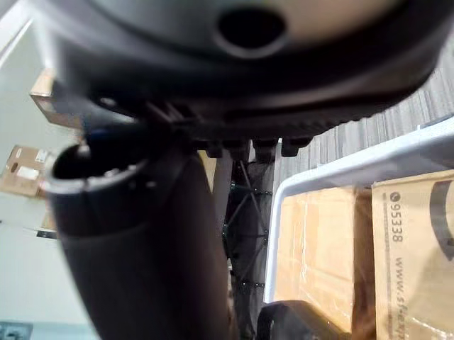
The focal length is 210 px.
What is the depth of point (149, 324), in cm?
5.8
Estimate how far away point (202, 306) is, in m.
0.07
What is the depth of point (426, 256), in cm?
15.9
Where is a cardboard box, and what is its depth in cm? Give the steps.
Position in the image: (325, 251)
Endpoints: (322, 190), (325, 315)
Size in the image = √((325 − 322)² + (315 − 190)²) = 125 px
Physical size ≈ 14.3 cm
Distance from the camera = focal length × physical size / size in the image = 210 × 14.3 / 125 = 24.0 cm
